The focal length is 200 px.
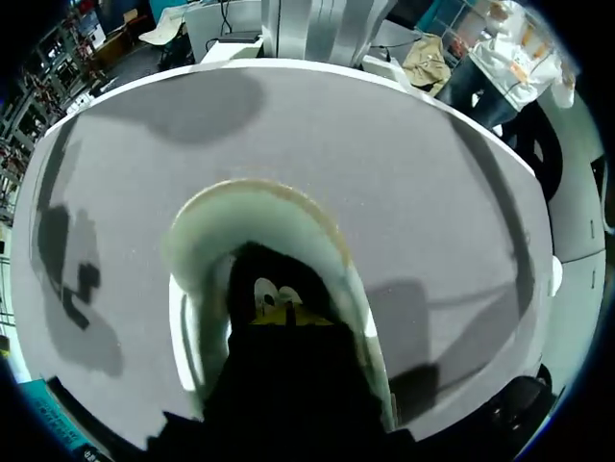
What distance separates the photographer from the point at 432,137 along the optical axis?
212 mm

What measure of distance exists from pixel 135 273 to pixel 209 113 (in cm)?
18.0

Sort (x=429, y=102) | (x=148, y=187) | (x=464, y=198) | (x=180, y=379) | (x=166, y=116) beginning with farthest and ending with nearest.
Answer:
(x=429, y=102)
(x=464, y=198)
(x=166, y=116)
(x=148, y=187)
(x=180, y=379)

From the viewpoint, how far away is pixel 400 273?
162 mm

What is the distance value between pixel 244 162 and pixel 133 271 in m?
0.145

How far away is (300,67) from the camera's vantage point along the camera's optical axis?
216mm

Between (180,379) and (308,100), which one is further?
(308,100)

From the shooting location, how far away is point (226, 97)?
18.8cm

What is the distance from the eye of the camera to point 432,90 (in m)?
0.941

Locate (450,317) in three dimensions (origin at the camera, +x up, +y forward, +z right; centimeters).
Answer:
(-9.2, 15.8, 15.9)

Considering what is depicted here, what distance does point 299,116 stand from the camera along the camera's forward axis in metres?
0.190

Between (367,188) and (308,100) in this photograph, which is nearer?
(367,188)

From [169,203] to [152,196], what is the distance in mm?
24

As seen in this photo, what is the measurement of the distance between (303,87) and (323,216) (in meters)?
0.167

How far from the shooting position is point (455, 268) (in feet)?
0.562

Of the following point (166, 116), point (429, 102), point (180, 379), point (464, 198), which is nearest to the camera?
point (180, 379)

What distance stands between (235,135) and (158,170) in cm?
8.6

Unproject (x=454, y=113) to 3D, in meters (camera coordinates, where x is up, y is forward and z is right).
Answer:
(0.218, 0.249, 0.286)

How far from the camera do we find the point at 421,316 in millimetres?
155

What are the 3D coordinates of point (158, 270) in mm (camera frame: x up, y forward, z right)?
(-34, 139, -120)

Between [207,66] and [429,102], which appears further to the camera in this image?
[429,102]

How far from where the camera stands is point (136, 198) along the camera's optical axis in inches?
5.90

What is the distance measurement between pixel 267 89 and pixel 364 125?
0.395 ft
